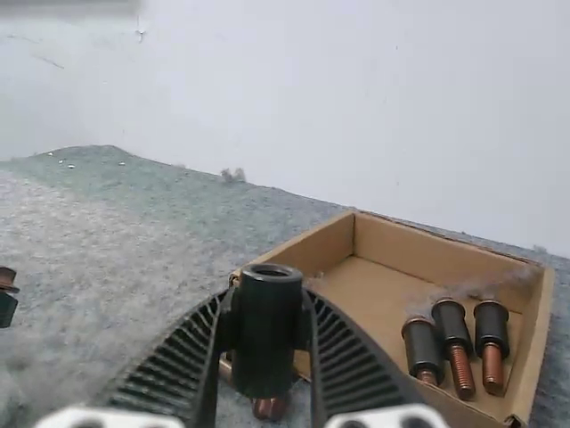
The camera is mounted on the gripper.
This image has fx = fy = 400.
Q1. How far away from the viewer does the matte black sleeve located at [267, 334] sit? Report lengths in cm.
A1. 11.5 centimetres or so.

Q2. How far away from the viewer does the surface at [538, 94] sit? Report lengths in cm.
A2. 35.0 centimetres or so.

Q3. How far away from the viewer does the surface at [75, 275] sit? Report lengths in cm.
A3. 30.7 centimetres or so.

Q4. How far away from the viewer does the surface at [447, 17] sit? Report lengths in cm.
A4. 37.0 centimetres or so.

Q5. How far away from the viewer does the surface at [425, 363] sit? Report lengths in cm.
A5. 21.6 centimetres or so.

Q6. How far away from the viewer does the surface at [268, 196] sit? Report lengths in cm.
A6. 49.6 centimetres or so.

